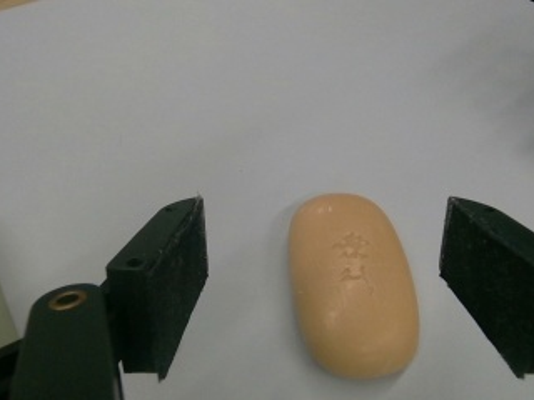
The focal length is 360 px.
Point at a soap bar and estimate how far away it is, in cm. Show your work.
Position in the image: (352, 287)
Edges: (333, 193), (370, 378)
Span in pixels = √((370 − 333)² + (378 − 193)²) = 189 px
True span ≈ 8.9 cm
Depth = focal length × true span / span in pixels = 360 × 8.9 / 189 = 17.0 cm
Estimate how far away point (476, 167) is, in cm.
23.9
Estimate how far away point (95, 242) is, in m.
0.19
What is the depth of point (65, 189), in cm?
21.0
